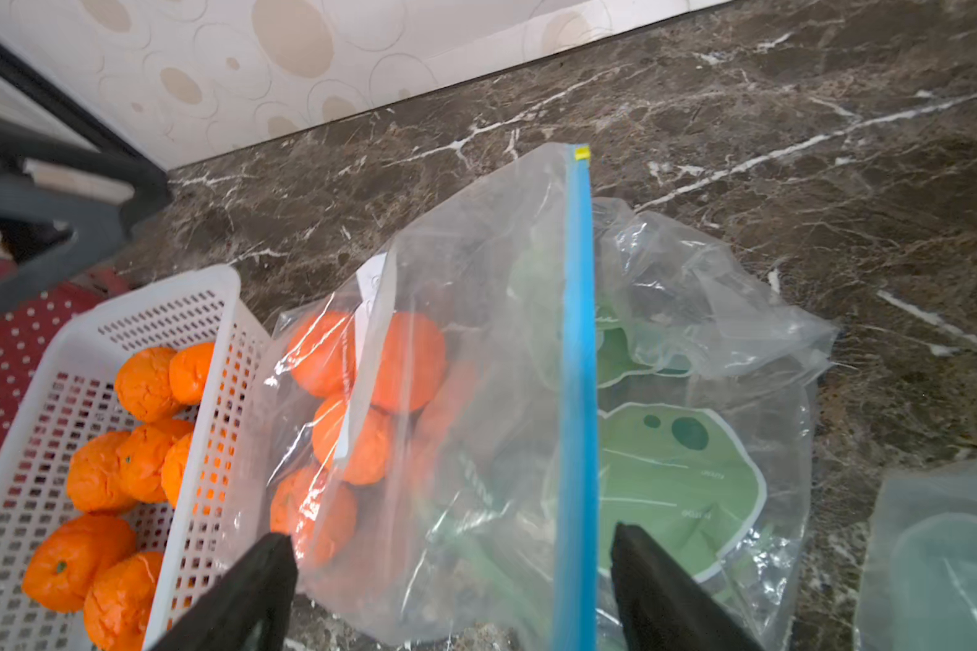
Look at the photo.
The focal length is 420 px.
Question: Does the end effector need a leftward or rightward shift to align with the orange at column 93, row 541?
Answer: left

Question: So how far away from us is the orange at column 93, row 541 in this picture? Measure in cm. Number only.
Answer: 35.2

